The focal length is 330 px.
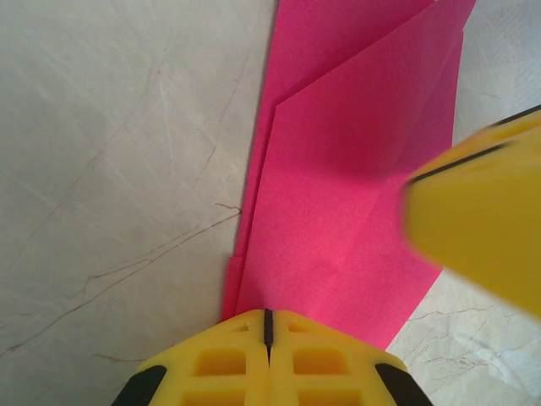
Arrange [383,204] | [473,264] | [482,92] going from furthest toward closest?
[482,92] → [383,204] → [473,264]

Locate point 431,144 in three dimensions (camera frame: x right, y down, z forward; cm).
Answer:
(6.6, -2.4, 13.2)

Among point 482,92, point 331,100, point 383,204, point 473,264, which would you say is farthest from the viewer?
point 482,92

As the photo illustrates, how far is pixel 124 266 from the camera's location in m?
0.071

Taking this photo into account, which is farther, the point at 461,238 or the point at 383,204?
the point at 383,204

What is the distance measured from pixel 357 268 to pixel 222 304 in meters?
0.051

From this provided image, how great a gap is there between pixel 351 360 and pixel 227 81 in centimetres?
6.7

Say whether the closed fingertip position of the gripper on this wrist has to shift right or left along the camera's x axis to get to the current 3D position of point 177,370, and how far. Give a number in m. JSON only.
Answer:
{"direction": "left", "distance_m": 0.017}

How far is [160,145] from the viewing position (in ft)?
0.238

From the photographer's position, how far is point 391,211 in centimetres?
12.2

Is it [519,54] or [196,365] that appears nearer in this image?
[196,365]

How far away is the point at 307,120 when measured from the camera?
9.4 cm

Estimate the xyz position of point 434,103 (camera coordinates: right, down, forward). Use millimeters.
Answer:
(66, -40, 130)

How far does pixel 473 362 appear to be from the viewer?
18.8 cm

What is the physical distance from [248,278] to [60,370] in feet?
0.150

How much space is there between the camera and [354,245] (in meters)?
0.112

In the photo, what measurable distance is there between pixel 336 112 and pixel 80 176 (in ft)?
0.231

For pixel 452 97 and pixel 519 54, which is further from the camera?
pixel 519 54

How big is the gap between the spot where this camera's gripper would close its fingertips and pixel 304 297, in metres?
0.015

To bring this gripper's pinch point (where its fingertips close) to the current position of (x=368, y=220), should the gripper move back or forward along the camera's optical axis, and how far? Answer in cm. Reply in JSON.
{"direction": "forward", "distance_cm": 2.2}

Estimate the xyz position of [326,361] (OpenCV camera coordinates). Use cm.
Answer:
(1.3, 3.4, 7.1)

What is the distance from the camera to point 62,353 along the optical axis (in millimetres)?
66

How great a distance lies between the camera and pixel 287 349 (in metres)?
0.068

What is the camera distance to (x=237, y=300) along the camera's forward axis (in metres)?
0.088

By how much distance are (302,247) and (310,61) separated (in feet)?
0.174

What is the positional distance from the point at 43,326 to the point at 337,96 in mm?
93

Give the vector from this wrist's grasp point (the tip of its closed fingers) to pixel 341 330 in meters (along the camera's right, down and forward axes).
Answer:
(0.025, 0.009, 0.022)
